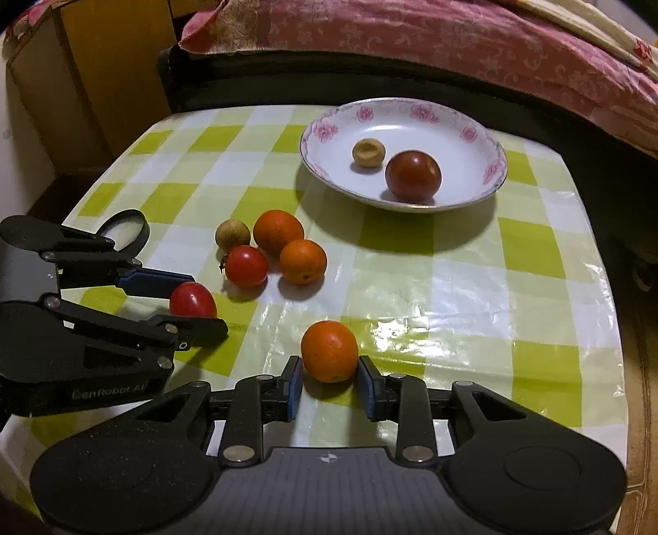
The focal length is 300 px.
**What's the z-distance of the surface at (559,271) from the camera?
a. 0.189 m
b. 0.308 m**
a. 0.189 m

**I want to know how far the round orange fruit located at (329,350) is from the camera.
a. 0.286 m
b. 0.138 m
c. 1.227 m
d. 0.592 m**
b. 0.138 m

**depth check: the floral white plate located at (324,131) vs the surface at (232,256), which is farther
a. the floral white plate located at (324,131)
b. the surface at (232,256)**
a. the floral white plate located at (324,131)

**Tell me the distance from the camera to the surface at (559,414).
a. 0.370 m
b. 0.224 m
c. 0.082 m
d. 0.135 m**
d. 0.135 m

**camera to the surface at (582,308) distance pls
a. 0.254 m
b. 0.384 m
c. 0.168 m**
c. 0.168 m

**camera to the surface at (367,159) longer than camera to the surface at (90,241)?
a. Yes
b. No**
a. Yes

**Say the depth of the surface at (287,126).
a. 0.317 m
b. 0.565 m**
a. 0.317 m

